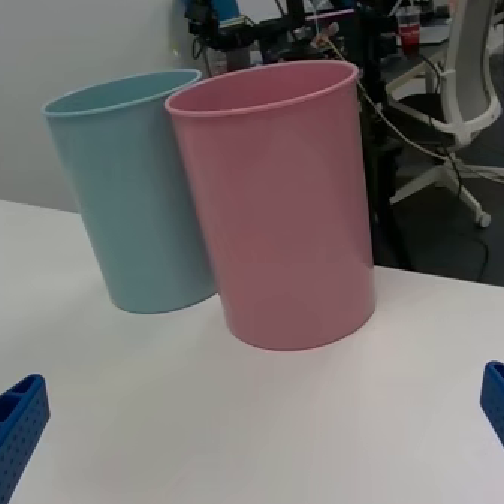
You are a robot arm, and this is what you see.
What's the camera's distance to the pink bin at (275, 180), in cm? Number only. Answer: 44.6
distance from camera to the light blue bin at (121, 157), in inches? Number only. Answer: 21.4
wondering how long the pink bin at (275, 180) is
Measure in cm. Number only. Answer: 26.6
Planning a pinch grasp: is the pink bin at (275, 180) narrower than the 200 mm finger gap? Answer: Yes.
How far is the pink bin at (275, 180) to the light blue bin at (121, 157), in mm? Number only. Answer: 173
